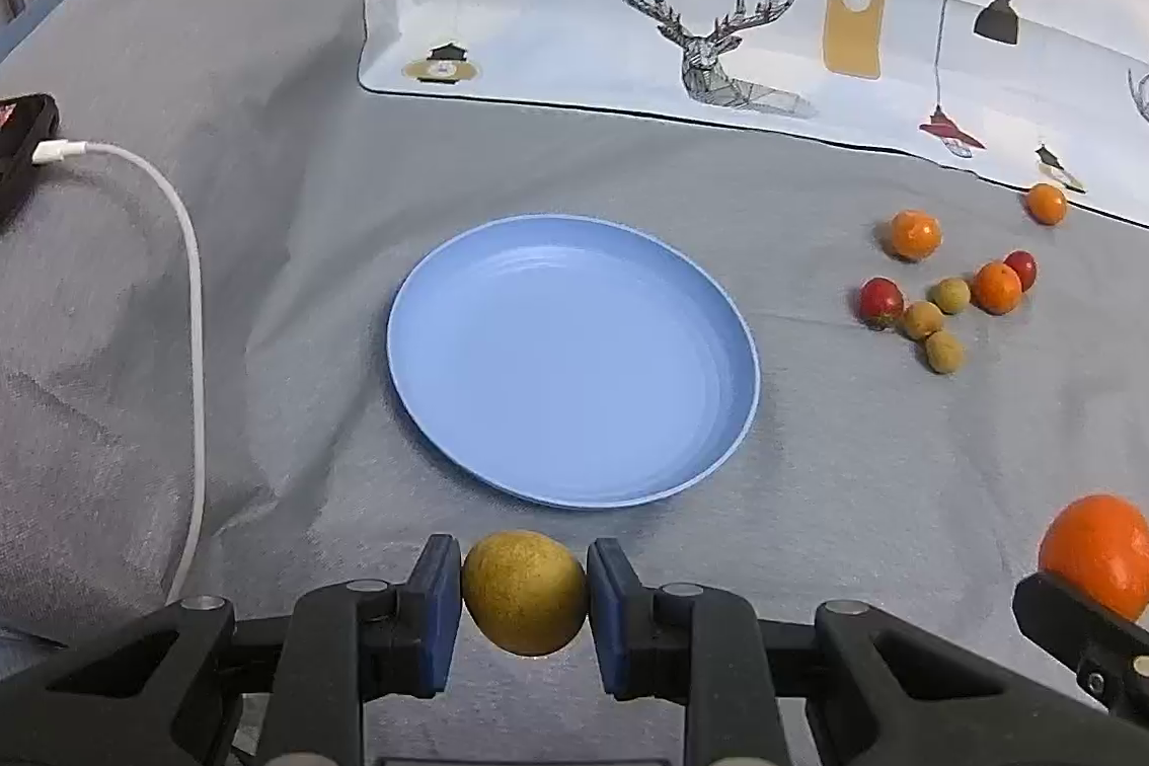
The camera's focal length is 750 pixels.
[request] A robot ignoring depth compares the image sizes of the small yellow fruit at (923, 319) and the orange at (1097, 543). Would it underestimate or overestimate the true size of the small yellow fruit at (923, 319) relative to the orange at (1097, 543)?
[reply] Underestimate.
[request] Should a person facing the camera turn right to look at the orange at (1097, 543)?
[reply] No.
